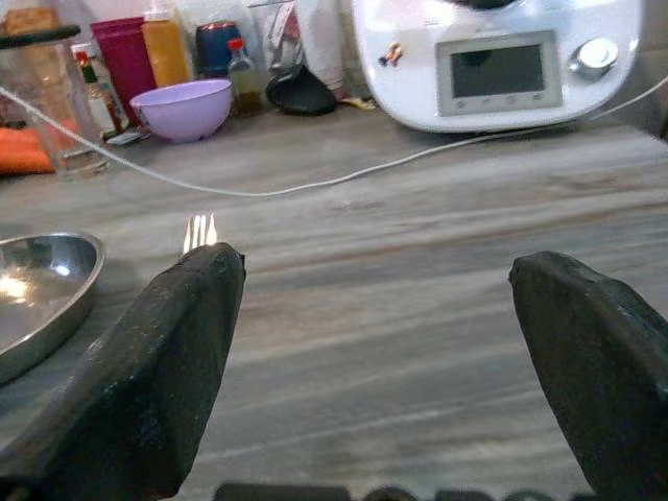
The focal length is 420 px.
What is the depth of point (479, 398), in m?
0.182
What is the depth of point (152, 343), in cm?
6.1
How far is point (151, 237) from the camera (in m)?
0.352
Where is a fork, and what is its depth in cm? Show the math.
Pixel: (199, 233)
Edges: (185, 235), (215, 230)
Size in pixels = sqrt((215 - 185)**2 + (235 - 230)**2) = 30 px
True size ~ 2.5 cm
Depth = focal length * true size / size in pixels = 420 * 2.5 / 30 = 35.0 cm
